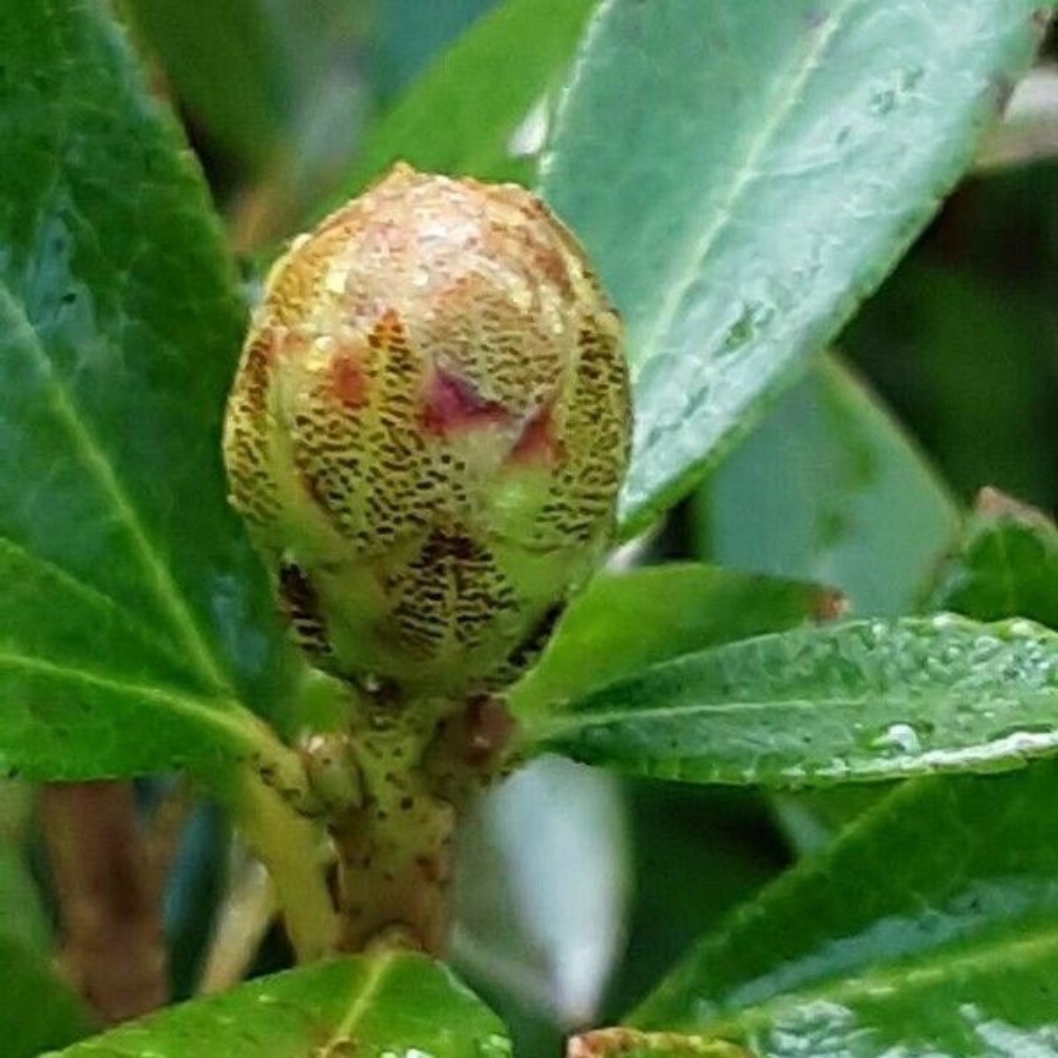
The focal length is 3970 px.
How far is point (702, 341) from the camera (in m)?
0.135
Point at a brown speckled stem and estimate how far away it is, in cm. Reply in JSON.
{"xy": [411, 822], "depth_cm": 11.6}
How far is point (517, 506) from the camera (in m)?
0.105
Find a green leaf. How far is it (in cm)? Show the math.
Position in the image: (320, 1018)
Edge pixels: (62, 1053), (485, 1007)
Size in pixels = sqrt((485 - 62)^2 + (1053 - 1007)^2) = 425 px
Real size ≈ 1.2 cm
Depth = focal length * real size / size in pixels = 3970 * 1.2 / 425 = 11.2 cm
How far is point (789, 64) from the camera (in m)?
0.139
